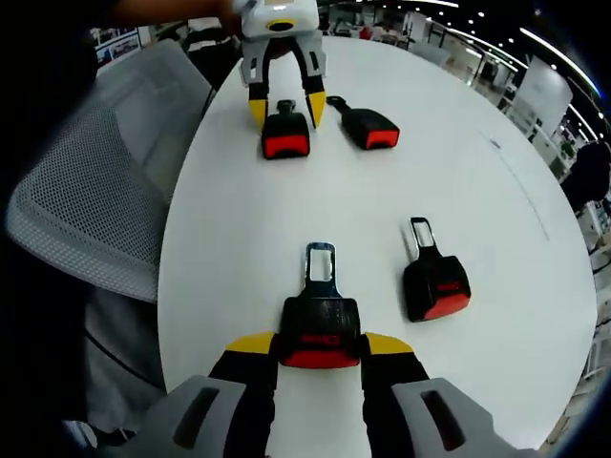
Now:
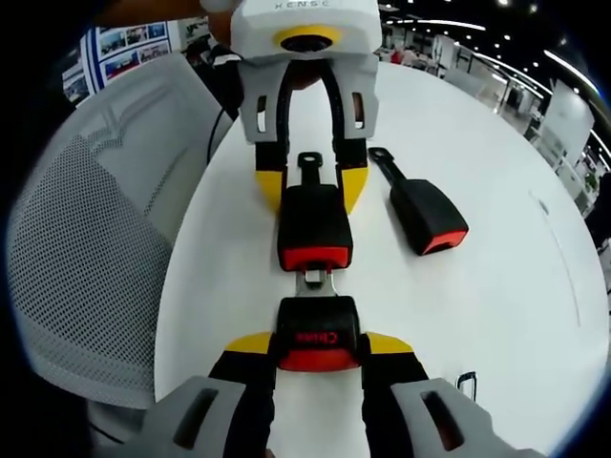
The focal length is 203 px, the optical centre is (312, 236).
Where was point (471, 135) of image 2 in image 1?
[424, 91]
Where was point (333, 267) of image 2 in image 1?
[299, 155]
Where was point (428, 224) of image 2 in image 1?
[366, 126]
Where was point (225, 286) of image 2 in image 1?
[225, 175]
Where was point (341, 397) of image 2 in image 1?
[315, 232]
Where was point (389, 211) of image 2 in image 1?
[341, 128]
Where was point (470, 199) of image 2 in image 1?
[411, 126]
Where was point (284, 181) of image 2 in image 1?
[266, 109]
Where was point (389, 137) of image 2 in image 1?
[345, 90]
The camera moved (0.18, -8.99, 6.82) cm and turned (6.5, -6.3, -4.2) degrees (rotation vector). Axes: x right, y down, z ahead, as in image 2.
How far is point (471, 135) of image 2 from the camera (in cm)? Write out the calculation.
Same point in image 1: (424, 91)
Lens distortion: too large to triangulate
Depth by eye: about 32.4 cm
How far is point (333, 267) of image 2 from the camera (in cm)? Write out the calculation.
Same point in image 1: (299, 155)
Lens distortion: too large to triangulate
Depth by eye: about 14.9 cm
